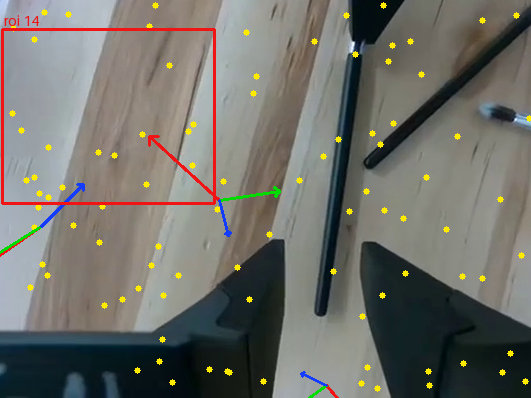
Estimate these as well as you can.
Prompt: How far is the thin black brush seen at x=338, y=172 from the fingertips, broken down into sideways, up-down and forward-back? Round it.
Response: 1 centimeter right, 1 centimeter up, 5 centimeters forward.

